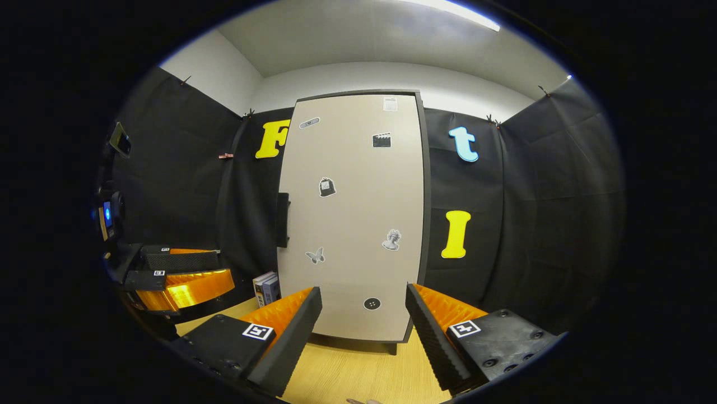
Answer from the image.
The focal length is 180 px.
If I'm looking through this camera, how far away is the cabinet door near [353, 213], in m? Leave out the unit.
0.411
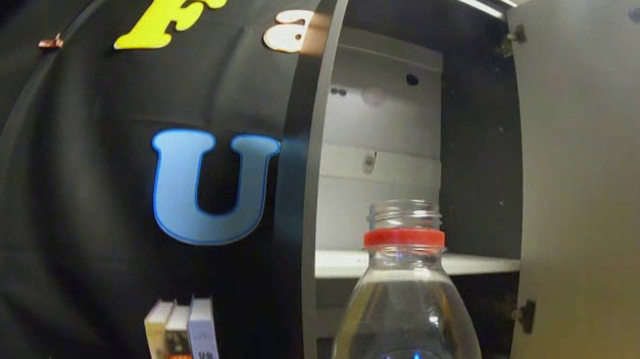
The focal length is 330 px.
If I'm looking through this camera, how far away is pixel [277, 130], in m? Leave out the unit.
0.858
